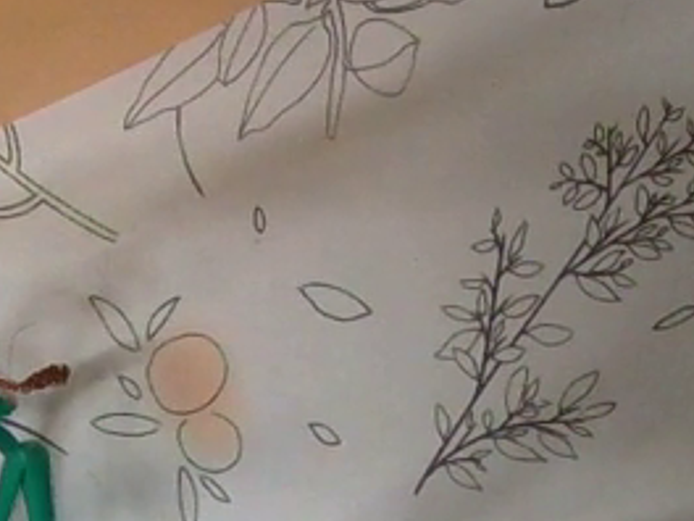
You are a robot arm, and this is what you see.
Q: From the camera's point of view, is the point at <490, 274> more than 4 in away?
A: Yes
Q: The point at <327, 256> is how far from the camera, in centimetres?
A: 13.4 cm, roughly.
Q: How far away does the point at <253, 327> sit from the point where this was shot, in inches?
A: Roughly 5.4 in.
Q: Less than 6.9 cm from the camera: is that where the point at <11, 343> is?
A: No
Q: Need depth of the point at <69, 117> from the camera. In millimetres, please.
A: Somewhere near 147 mm.
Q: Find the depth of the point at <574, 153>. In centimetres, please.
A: It's about 12.3 cm away.
